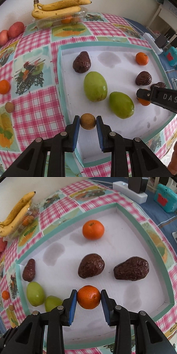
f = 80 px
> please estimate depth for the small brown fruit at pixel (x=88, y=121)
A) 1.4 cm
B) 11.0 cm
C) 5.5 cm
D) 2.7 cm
B
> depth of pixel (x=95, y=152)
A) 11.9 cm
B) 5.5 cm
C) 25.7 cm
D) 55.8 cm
A
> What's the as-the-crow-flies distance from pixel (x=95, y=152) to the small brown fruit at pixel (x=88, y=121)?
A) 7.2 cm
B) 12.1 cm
A
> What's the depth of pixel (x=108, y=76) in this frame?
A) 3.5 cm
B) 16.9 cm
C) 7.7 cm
B
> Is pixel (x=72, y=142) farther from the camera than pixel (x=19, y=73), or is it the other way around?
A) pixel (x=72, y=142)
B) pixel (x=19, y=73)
B
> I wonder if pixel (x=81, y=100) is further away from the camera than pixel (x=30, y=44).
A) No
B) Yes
A
